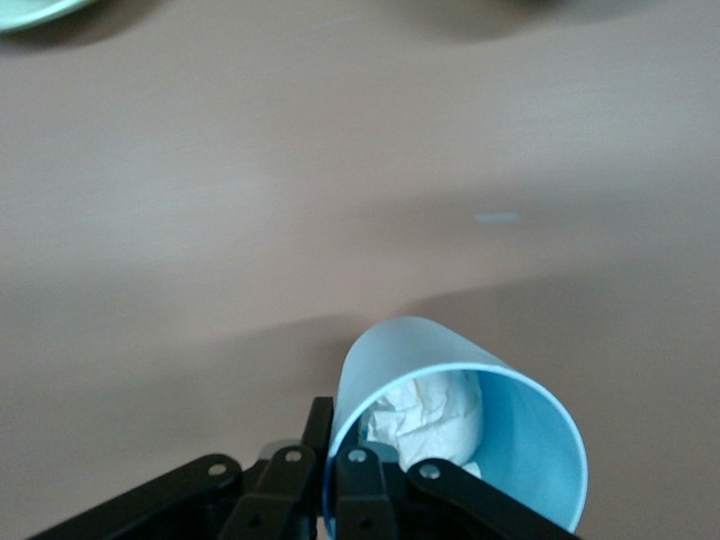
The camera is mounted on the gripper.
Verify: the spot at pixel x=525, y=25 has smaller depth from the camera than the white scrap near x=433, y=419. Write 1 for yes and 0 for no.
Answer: 0
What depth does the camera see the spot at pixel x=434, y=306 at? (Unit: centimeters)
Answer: About 24.4 centimeters
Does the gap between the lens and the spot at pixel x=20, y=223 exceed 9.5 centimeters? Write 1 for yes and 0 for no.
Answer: 1
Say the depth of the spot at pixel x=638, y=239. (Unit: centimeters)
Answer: About 24.2 centimeters
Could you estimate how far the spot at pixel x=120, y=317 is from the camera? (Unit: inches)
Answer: About 9.4 inches
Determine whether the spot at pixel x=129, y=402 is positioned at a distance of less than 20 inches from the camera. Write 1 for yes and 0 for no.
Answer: 1
